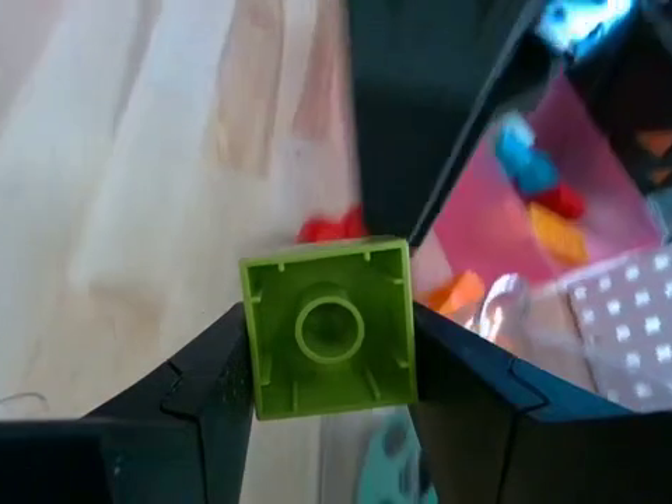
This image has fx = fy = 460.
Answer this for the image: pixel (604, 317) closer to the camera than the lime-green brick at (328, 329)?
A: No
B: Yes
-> A
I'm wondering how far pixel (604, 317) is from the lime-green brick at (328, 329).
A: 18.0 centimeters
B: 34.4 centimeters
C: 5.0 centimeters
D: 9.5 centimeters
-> B
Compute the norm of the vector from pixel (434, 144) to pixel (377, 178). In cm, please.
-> 1.4 centimeters.
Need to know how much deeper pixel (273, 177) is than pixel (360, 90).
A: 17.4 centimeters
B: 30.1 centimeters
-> A
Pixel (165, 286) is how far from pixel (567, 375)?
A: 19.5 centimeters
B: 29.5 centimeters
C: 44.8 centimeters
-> B
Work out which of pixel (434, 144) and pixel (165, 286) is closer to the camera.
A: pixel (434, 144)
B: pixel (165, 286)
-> A
